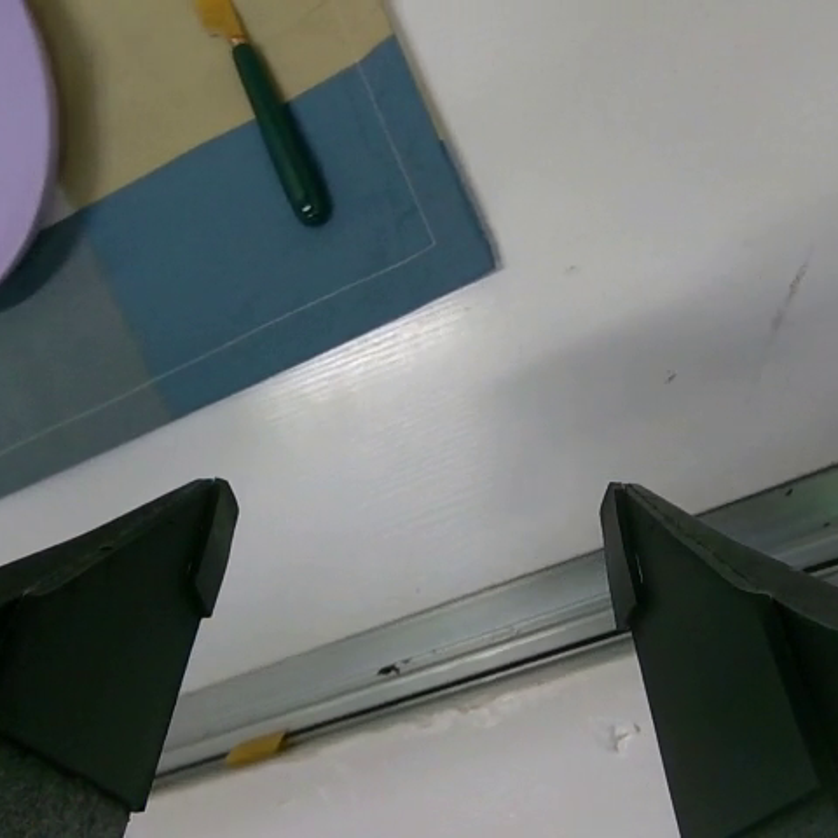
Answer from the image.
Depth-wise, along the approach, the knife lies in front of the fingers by 18.8 cm.
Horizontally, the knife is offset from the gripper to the left.
